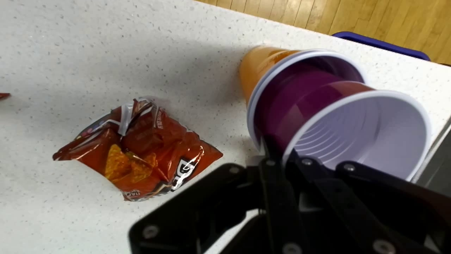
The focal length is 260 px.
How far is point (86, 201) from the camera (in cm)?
33.9
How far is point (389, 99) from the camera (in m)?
0.15
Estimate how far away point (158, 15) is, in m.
0.26
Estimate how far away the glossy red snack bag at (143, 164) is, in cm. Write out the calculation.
Real span: about 9.6 cm
Edge pixels: (106, 114), (165, 193)
Apparent span = sqrt((165 - 106)^2 + (193 - 114)^2) = 99 px
Depth = focal length * real span / apparent span = 260 * 9.6 / 99 = 25.2 cm
